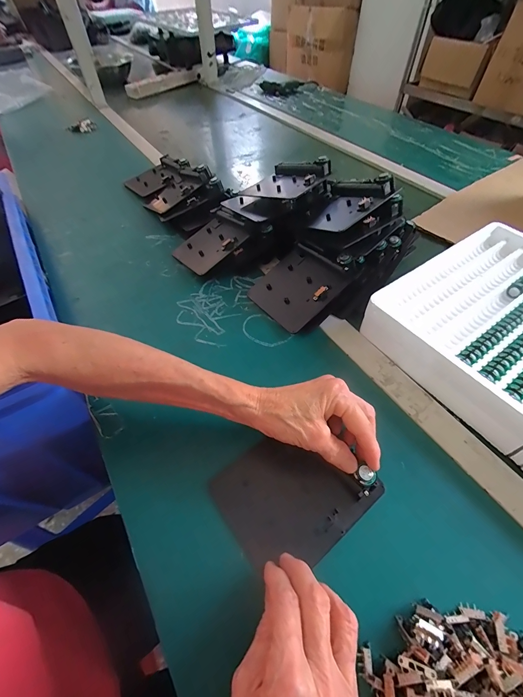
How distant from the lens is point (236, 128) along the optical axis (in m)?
0.942

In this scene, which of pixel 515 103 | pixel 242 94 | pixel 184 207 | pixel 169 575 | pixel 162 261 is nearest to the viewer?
pixel 169 575

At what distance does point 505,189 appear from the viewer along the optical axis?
630 millimetres

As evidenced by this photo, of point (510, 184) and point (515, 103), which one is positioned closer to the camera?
point (510, 184)

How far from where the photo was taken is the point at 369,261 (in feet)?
1.405

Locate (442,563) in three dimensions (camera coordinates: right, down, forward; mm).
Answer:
(158, 188, 264)

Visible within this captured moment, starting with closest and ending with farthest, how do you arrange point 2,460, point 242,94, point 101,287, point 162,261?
point 2,460 < point 101,287 < point 162,261 < point 242,94

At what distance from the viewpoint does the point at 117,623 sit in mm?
417

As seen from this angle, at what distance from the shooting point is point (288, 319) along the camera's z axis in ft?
1.340

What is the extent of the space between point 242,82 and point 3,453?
150.6 cm

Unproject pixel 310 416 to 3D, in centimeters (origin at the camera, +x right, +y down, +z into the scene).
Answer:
(4.2, 5.7, 25.4)

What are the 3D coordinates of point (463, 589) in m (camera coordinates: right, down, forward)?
(0.165, 0.198, 0.248)

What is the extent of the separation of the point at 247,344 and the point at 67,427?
0.271 metres

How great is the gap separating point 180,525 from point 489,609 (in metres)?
0.255

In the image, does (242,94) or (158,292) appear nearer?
(158,292)

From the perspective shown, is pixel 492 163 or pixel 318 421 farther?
pixel 492 163

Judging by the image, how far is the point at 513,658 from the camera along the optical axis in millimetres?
206

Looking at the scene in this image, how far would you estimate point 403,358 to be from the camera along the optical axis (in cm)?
36.5

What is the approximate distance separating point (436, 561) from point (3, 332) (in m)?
0.424

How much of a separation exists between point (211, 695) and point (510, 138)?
93.01 inches

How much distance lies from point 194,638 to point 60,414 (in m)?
0.292

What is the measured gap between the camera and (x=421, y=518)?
0.941 ft

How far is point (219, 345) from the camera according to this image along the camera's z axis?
1.309 feet
